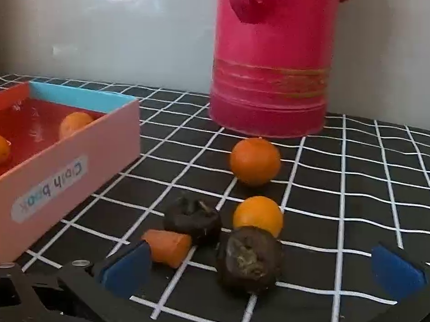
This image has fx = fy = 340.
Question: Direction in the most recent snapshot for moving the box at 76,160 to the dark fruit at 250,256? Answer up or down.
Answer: down

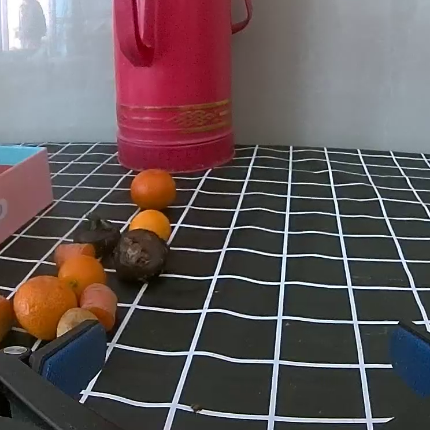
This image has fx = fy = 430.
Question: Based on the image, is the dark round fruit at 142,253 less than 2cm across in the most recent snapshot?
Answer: no

